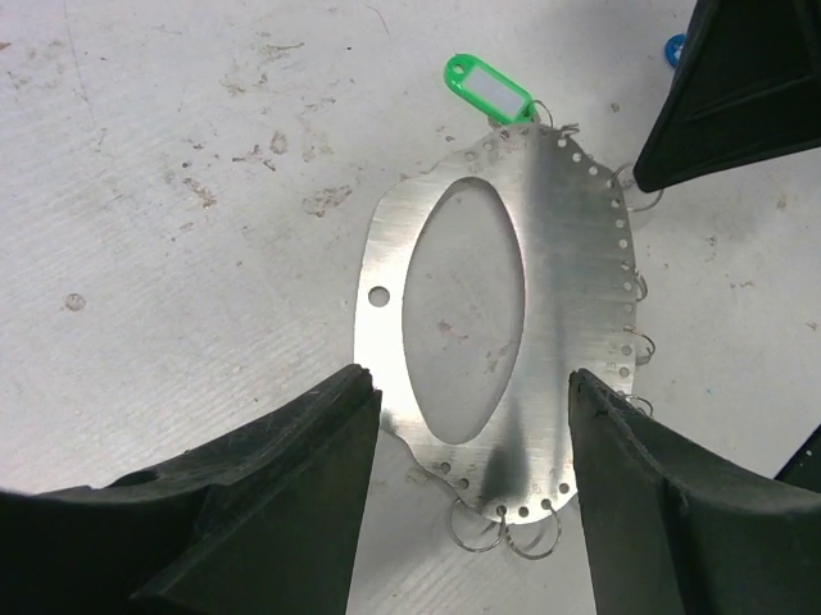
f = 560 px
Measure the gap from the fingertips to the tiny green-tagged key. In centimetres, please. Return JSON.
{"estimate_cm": 18.0}
